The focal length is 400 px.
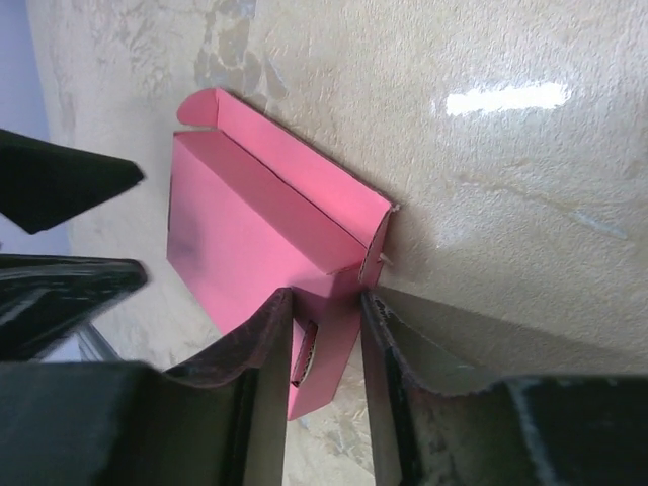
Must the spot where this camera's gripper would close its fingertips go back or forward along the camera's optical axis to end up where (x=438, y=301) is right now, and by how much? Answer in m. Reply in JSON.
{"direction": "back", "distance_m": 0.018}

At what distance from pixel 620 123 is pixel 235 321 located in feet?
0.522

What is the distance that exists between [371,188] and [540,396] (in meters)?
0.113

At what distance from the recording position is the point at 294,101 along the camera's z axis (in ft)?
0.546

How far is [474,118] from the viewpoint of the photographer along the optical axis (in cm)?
11.2

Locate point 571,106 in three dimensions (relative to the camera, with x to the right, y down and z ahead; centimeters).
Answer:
(5.7, -3.4, 9.4)

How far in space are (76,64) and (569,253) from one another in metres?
0.483

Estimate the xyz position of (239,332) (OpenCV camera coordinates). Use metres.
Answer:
(-0.023, 0.021, 0.098)

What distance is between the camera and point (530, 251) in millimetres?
107

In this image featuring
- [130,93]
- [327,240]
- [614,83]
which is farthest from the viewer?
[130,93]

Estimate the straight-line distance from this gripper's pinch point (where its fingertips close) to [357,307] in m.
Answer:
0.012

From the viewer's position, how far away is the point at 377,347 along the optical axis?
0.300 ft

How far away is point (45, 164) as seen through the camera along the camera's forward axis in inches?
8.07

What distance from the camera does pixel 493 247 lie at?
0.375 ft

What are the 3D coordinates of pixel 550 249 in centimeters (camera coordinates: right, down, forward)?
(5.7, 0.0, 10.3)

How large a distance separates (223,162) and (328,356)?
0.323ft

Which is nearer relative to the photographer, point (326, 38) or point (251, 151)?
point (326, 38)

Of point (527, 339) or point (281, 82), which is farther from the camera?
point (281, 82)

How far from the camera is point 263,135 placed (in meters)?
0.180

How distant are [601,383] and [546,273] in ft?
0.263

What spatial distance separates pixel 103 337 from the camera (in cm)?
57.7

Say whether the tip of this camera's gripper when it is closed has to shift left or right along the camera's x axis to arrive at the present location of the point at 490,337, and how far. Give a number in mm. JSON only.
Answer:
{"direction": "right", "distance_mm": 49}

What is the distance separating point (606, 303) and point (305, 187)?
0.364 feet

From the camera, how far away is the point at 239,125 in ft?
0.631

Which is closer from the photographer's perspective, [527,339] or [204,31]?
[527,339]

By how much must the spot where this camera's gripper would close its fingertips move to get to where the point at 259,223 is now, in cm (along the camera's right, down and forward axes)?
(-2.7, -2.8, 0.5)

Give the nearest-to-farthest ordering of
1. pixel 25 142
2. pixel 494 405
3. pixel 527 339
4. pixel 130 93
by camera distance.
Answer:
pixel 494 405 → pixel 527 339 → pixel 25 142 → pixel 130 93
